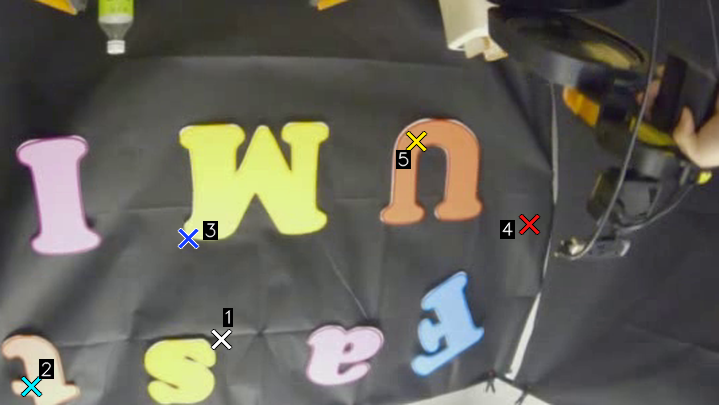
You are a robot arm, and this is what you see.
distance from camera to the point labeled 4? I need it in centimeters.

129 centimeters

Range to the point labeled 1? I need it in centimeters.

105 centimeters

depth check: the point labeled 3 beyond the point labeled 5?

No

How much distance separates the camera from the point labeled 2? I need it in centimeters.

81 centimeters

